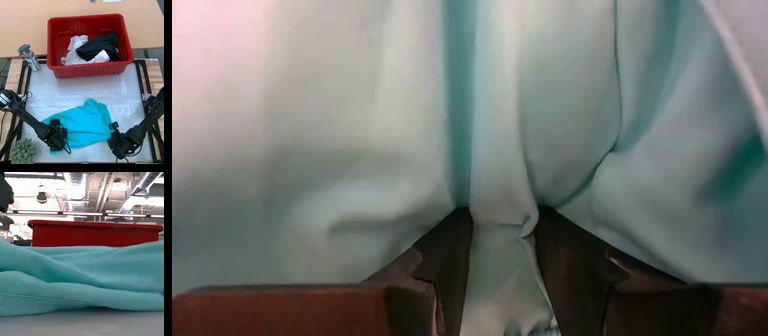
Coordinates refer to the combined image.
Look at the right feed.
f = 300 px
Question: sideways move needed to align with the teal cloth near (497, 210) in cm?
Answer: 0.2 cm to the left

